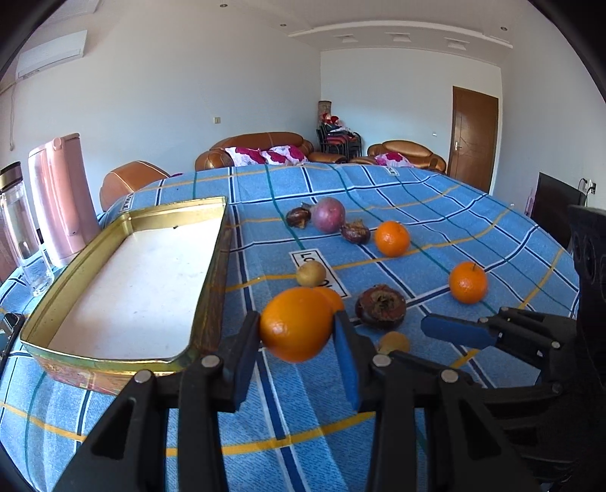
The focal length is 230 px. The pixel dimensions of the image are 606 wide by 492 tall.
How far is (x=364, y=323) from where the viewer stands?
0.580 ft

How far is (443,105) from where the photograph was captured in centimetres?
272.5

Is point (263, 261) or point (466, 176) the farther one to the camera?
point (466, 176)

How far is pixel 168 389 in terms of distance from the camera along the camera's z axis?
0.213 feet

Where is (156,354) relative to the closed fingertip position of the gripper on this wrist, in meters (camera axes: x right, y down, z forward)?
(-0.111, 0.041, 0.017)

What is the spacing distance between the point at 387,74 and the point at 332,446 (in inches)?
187.58

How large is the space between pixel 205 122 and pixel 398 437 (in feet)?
10.073

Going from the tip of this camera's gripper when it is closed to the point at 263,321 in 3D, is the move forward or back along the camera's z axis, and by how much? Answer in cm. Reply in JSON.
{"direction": "back", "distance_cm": 2.3}

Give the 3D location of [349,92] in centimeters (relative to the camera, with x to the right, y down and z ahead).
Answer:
(100.1, -317.5, 351.6)

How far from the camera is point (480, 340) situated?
0.361 feet

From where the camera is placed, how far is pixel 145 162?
117.4cm

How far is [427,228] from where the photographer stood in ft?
1.163

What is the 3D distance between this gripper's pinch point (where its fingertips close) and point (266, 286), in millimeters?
101

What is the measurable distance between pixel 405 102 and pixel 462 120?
1081mm

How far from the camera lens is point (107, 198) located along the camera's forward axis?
1.282 meters

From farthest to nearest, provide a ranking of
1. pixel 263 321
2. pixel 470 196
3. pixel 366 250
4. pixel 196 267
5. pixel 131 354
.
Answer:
pixel 470 196, pixel 366 250, pixel 196 267, pixel 131 354, pixel 263 321

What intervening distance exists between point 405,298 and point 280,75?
13.320 feet

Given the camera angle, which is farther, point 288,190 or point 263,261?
point 288,190

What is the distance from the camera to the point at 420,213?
405mm

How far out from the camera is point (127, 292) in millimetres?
208

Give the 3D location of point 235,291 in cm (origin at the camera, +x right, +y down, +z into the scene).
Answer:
(-6.1, 3.3, 22.5)

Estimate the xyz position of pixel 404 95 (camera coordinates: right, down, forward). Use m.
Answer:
(1.904, -2.884, 3.015)

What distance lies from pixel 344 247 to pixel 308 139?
4.252m

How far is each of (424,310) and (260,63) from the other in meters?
3.815

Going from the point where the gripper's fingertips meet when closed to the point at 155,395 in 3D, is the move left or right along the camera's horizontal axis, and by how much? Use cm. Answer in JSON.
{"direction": "left", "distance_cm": 4.9}

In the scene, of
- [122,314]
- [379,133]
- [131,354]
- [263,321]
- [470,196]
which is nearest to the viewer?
[263,321]
